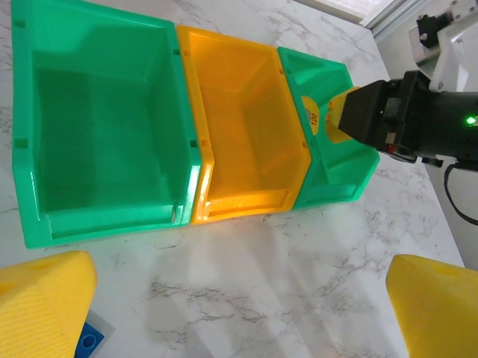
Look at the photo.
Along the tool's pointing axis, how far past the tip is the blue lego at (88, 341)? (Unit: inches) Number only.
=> 2.0
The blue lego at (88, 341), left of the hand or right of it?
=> left
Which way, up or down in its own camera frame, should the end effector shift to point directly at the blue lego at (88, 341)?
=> down
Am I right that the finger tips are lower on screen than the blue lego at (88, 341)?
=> no
